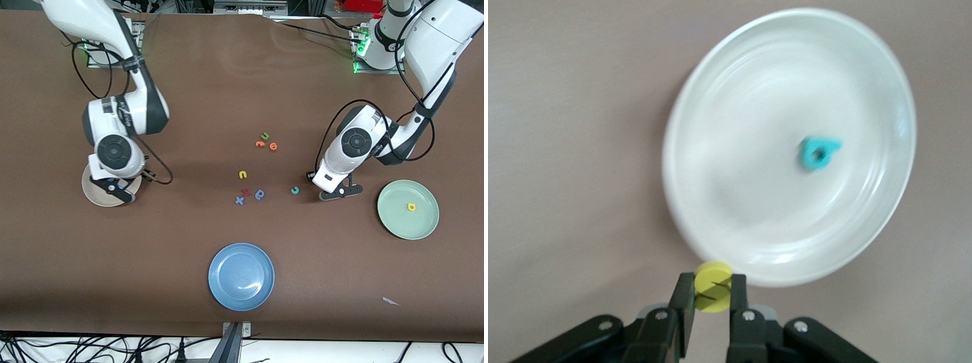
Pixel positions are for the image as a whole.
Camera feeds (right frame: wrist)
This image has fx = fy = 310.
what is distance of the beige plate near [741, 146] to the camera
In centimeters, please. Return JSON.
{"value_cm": 22.9}

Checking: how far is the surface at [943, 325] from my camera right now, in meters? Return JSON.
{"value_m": 0.351}

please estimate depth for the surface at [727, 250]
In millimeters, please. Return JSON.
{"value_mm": 240}

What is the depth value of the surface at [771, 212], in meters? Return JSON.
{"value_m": 0.250}

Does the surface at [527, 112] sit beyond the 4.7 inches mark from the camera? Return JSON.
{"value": true}

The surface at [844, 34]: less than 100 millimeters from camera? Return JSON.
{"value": false}

